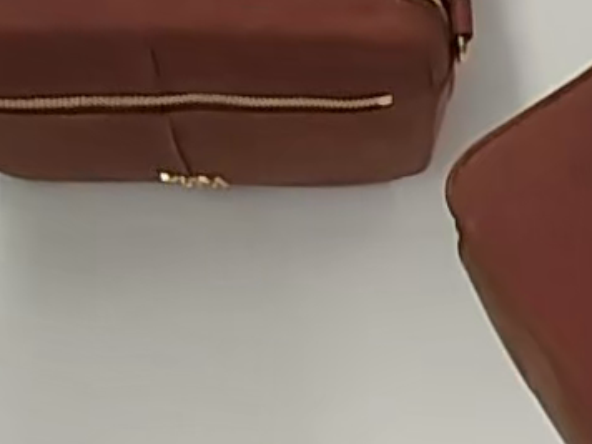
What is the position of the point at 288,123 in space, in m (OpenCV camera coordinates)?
(-0.003, -0.035, 0.360)

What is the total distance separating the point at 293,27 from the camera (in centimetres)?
31.9

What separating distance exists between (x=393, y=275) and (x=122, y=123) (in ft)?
0.423

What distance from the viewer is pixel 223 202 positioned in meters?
0.425

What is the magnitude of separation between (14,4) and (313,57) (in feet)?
0.312

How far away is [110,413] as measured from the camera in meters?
0.408

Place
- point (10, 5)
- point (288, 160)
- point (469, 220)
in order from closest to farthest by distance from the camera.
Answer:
1. point (469, 220)
2. point (10, 5)
3. point (288, 160)

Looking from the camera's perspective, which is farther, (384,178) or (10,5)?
(384,178)

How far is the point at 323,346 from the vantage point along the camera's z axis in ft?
1.366

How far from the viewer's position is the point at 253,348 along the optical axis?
41.5 cm

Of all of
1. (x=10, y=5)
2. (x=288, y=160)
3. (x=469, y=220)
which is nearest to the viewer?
(x=469, y=220)

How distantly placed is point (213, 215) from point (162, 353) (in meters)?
0.060

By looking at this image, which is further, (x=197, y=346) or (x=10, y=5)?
(x=197, y=346)

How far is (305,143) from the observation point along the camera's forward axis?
1.244 feet

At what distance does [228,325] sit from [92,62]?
0.427ft

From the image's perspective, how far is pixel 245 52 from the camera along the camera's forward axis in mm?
329

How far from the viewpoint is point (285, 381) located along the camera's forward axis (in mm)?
412

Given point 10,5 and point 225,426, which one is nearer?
point 10,5

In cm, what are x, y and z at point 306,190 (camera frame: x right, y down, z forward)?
(0.5, -1.3, 42.5)

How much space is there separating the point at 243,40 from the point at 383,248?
0.427ft

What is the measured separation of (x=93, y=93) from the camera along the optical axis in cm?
35.1

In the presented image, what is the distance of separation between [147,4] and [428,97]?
0.100 meters

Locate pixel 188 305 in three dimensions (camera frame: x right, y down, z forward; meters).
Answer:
(-0.044, 0.034, 0.419)
